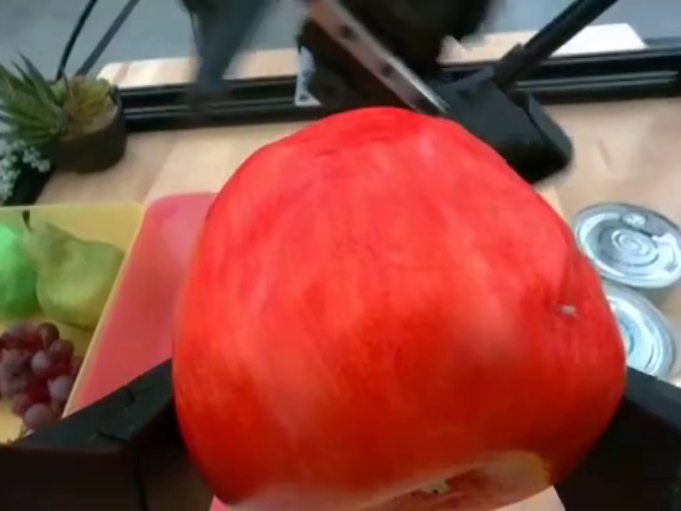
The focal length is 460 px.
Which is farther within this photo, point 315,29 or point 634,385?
point 315,29

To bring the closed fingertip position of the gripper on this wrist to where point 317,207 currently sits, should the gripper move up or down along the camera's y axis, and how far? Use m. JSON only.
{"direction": "up", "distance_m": 0.027}

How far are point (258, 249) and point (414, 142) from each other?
1.20 inches

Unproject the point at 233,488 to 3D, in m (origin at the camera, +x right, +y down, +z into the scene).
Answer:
(-0.015, 0.033, 0.064)

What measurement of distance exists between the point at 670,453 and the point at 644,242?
0.34m

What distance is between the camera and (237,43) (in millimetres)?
129

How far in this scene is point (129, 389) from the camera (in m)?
0.07

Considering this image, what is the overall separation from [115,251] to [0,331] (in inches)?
5.04

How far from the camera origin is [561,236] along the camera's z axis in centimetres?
7.0

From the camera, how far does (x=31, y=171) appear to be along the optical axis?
48.0 centimetres

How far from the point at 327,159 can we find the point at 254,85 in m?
0.54

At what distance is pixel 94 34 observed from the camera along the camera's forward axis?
269.8cm

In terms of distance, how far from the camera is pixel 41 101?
1.416ft

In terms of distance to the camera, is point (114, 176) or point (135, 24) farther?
point (135, 24)

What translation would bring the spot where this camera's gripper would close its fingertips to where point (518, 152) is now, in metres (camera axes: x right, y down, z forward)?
(0.060, -0.059, 0.066)

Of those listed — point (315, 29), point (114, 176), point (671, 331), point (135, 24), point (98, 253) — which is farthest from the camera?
point (135, 24)

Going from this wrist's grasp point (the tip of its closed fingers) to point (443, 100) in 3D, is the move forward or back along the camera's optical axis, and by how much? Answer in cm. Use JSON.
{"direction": "forward", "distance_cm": 6.7}

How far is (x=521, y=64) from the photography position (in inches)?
19.21

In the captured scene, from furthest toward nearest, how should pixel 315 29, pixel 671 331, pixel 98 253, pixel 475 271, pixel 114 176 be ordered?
pixel 114 176 > pixel 98 253 > pixel 671 331 > pixel 315 29 > pixel 475 271

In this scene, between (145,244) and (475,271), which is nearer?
(475,271)

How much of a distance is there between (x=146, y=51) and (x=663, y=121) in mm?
2635

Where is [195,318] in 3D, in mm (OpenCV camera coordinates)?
(-22, 9, 67)

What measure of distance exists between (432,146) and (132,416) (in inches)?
2.37

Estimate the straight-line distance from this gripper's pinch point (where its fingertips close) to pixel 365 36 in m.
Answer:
0.12

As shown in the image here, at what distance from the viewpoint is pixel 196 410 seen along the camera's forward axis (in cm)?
6.4

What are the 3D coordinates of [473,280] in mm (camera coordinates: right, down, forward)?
(17, 3, 61)

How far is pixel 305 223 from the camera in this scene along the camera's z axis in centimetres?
6.6
